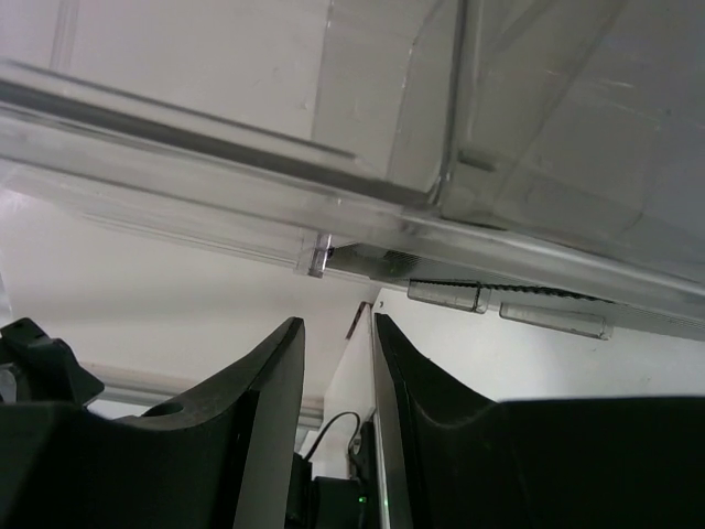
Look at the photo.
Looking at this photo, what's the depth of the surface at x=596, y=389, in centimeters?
21.9 cm

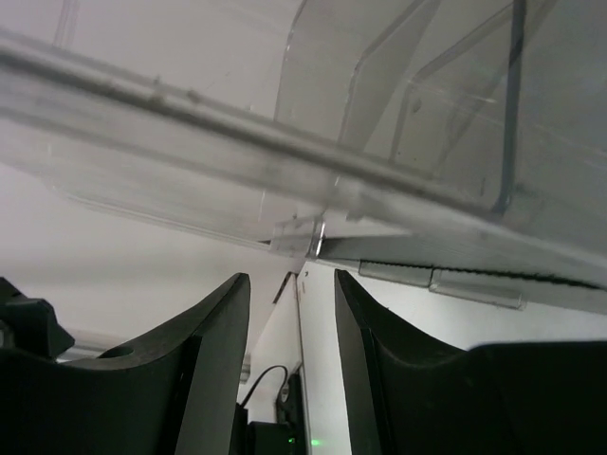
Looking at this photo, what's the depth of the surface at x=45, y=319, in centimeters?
29.0 cm

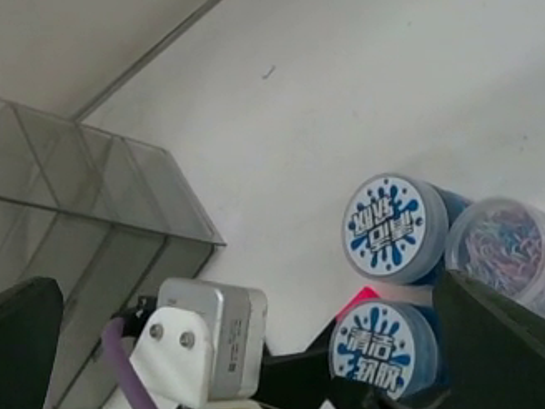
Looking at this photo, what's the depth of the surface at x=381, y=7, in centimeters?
51.6 cm

